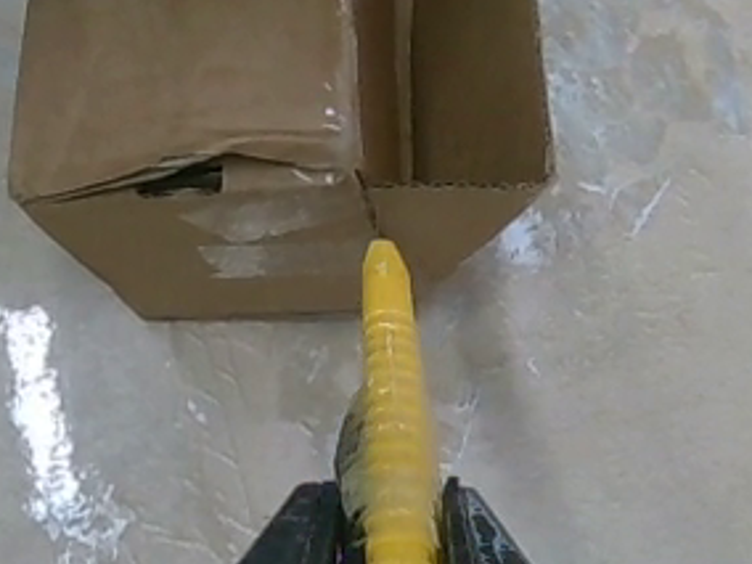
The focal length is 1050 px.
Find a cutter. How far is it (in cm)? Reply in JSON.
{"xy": [393, 398], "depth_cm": 14.1}
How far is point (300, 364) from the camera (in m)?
0.266
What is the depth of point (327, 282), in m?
0.242
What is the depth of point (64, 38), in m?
0.205
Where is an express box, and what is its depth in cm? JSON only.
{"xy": [234, 27], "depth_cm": 19.9}
